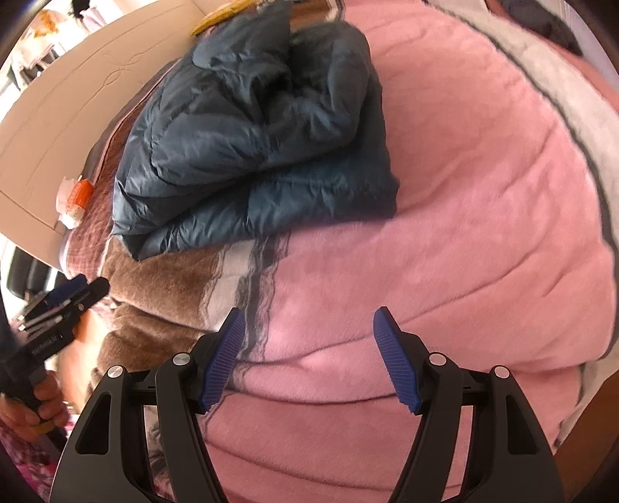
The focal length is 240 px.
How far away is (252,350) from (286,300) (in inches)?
1.99

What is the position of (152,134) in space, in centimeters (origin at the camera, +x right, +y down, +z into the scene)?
(-12.1, -9.1, 14.0)

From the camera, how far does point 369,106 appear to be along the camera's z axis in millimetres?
147

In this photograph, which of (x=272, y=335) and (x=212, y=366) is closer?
(x=212, y=366)

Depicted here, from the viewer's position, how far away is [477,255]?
13.8 centimetres

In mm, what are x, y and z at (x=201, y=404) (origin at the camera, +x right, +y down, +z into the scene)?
(-34, 48, 59)

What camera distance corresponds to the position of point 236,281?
19.5cm

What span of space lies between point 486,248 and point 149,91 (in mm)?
1033

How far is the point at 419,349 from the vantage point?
7.9 centimetres

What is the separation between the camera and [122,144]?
489 mm

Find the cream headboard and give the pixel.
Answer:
(58, 128)

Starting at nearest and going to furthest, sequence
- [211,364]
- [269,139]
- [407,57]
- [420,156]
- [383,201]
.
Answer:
[211,364] → [269,139] → [383,201] → [420,156] → [407,57]

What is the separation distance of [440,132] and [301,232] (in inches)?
6.58

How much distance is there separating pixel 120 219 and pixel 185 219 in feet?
0.23

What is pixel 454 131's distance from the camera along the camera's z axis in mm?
183

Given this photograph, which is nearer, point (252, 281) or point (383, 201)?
point (383, 201)

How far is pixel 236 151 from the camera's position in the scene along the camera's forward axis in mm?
116

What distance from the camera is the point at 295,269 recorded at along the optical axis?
184 mm
